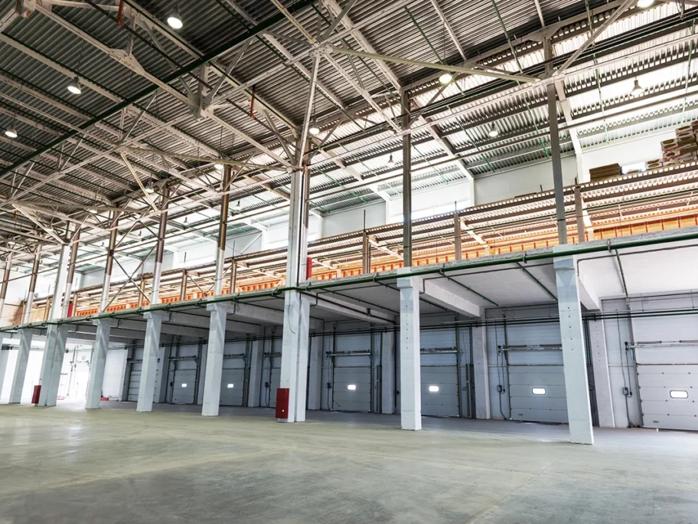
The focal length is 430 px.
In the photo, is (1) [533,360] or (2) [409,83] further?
(1) [533,360]

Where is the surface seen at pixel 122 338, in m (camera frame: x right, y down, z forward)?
(-19.83, 6.73, 38.25)

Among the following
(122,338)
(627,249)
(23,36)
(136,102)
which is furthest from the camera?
(122,338)

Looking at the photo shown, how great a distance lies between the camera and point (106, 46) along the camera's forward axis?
580 inches

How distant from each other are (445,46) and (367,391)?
18.6 m

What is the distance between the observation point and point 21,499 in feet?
18.3

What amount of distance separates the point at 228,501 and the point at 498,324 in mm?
19437

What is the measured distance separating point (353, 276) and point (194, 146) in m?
12.2

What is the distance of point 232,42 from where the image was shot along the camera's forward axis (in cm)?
1488

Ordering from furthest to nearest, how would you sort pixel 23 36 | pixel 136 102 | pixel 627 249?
pixel 136 102 → pixel 23 36 → pixel 627 249

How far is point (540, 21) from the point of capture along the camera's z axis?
48.9 feet

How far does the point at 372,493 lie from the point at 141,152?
1820cm

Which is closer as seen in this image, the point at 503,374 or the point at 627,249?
the point at 627,249

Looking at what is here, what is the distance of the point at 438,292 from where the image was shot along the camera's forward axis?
18.0 m

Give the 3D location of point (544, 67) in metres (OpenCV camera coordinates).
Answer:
(7.00, -6.97, 15.46)

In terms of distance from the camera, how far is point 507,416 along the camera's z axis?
21449mm

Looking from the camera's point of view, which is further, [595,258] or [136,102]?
[136,102]

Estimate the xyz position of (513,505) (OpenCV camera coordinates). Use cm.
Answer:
(208, 308, 548)

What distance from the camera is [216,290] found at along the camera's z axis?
73.7 ft

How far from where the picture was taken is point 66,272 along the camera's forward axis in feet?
111

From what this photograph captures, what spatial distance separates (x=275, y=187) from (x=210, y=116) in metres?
8.48

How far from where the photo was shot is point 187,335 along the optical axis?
3094cm

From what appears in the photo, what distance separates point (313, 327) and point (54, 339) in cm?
1816
